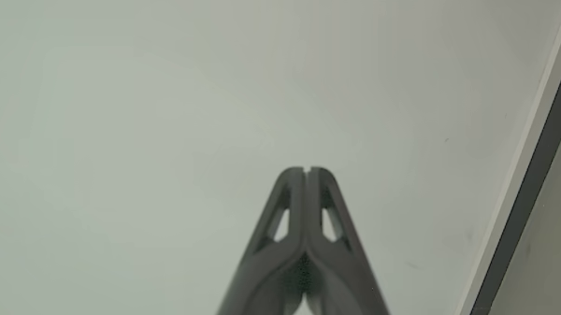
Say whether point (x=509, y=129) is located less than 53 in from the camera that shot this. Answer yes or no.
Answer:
Yes.
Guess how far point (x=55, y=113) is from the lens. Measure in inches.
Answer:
27.7 in.
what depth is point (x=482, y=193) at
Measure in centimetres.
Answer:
77.0 cm.
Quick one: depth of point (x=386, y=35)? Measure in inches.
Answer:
25.2 in.
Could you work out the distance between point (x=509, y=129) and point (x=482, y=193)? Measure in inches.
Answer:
4.9 in.
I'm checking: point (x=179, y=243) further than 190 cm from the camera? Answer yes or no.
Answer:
No.
